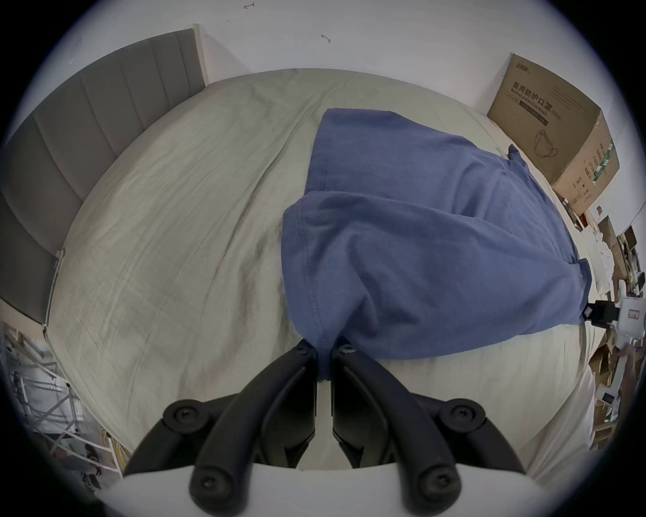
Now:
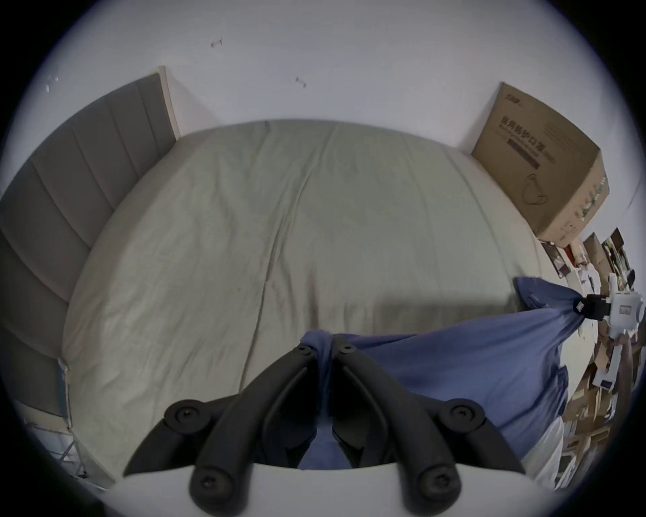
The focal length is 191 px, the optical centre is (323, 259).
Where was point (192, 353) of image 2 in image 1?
[214, 173]
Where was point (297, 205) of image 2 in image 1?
[327, 100]
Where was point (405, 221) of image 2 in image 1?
[423, 121]
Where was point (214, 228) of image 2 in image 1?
[252, 110]
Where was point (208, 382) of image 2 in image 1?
[223, 191]
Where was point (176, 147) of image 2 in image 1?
[207, 88]
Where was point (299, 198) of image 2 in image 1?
[329, 98]
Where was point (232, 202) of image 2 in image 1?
[269, 99]
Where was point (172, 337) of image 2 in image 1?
[196, 167]
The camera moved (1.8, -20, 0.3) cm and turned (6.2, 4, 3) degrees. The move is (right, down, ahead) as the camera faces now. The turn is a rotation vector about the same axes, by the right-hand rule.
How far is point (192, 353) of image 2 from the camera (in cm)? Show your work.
Same point in image 1: (214, 173)
Lens distortion: too large to triangulate
Depth by eye: about 19.1 cm
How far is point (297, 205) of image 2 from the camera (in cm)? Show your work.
Same point in image 1: (327, 100)
Lens distortion: too large to triangulate
Depth by eye: about 34.4 cm
